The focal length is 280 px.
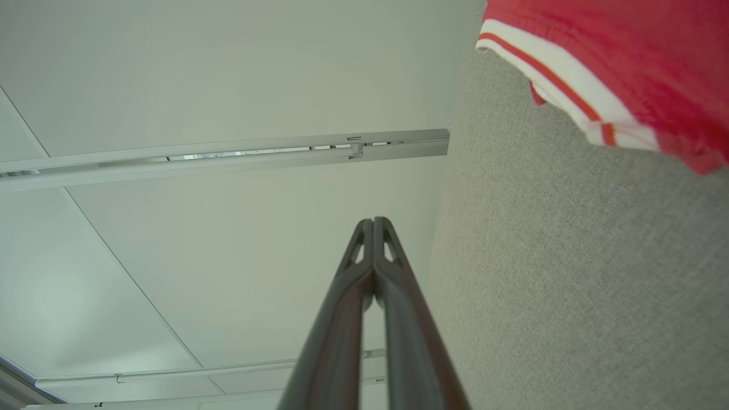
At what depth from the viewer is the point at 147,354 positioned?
1.183 meters

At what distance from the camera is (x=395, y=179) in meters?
0.777

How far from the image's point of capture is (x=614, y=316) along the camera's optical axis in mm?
149

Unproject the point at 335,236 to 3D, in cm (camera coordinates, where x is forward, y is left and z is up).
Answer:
(87.7, 8.5, -10.1)

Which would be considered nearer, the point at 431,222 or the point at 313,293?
the point at 431,222

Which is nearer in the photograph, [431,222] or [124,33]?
[124,33]

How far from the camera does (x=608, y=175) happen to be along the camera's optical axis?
149 millimetres

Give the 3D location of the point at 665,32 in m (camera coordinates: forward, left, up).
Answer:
(0.082, -0.096, 0.054)

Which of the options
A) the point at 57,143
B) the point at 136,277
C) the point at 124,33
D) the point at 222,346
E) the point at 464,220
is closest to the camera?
the point at 464,220

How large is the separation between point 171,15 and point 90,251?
73.8 cm

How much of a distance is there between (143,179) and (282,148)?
360 millimetres

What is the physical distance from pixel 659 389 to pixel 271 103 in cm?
70.3

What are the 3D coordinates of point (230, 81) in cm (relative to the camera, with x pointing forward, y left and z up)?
(60.1, 28.5, 26.6)

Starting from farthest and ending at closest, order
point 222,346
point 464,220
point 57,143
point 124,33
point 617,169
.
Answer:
point 222,346
point 57,143
point 124,33
point 464,220
point 617,169

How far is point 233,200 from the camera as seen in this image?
0.757 m

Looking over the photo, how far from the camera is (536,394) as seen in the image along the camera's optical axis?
0.708 ft

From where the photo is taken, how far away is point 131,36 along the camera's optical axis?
20.85 inches

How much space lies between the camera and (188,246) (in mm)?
835

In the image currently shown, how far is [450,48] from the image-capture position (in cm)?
60.5

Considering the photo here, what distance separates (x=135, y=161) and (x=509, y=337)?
0.817m

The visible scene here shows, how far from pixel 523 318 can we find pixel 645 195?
0.140 metres

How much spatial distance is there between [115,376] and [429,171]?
5.580 ft

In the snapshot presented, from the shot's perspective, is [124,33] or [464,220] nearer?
[464,220]
